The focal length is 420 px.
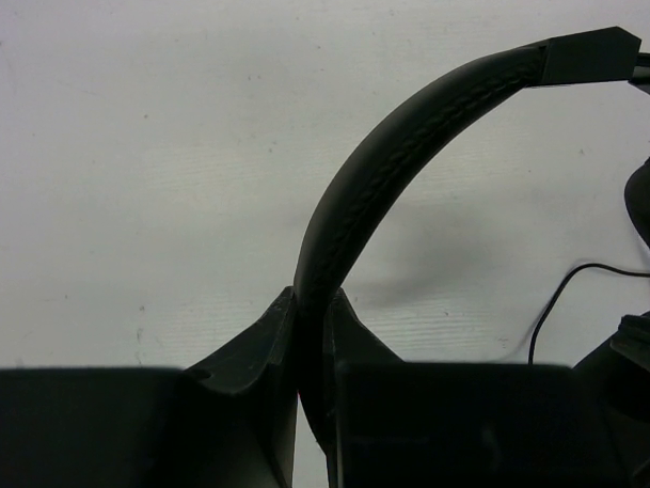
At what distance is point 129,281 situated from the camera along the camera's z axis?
33.6 cm

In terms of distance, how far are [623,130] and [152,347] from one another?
0.424 m

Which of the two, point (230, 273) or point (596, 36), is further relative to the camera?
point (230, 273)

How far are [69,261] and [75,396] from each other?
1.159ft

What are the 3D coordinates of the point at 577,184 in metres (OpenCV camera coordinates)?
(0.207, -0.049, 0.337)

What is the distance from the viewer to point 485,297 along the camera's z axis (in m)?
0.341

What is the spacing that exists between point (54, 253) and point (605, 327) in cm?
45.8

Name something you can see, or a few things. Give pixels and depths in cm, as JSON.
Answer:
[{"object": "black over-ear headphones", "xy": [412, 127], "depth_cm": 10.6}]

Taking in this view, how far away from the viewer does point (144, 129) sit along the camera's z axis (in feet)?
1.081

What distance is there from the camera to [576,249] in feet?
1.115

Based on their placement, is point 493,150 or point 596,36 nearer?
point 596,36

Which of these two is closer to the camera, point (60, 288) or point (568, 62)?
point (568, 62)

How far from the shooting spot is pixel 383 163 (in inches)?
4.22

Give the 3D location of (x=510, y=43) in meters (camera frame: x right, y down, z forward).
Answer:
(0.148, -0.160, 0.330)

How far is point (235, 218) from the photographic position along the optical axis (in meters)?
0.334

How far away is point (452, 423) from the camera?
3.1cm

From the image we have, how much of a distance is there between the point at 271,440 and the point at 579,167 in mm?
353

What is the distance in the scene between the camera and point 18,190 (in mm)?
330
